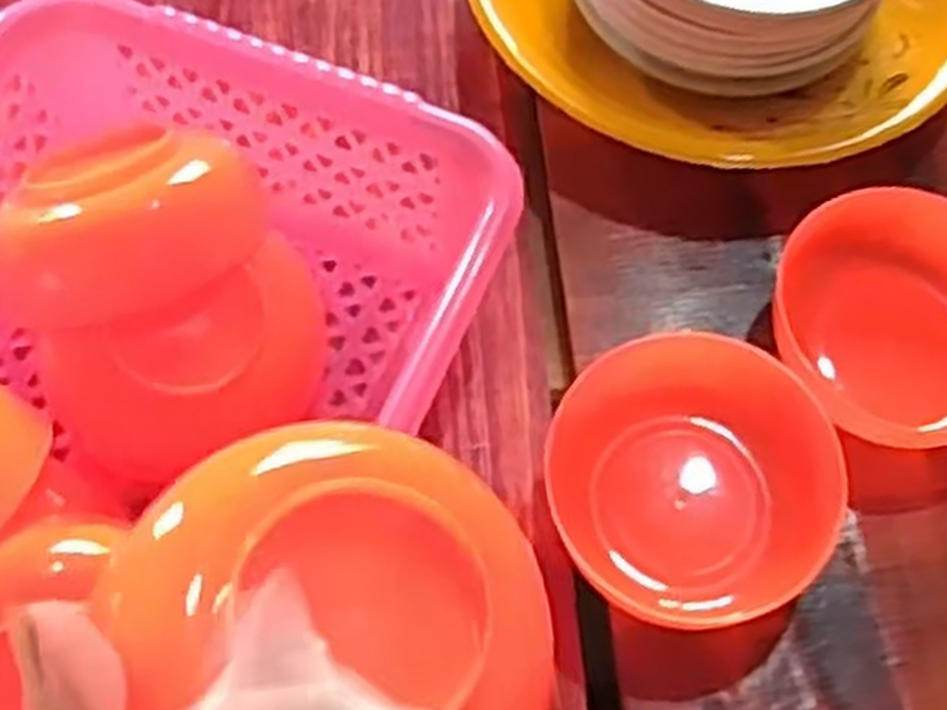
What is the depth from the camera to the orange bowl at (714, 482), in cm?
42.4
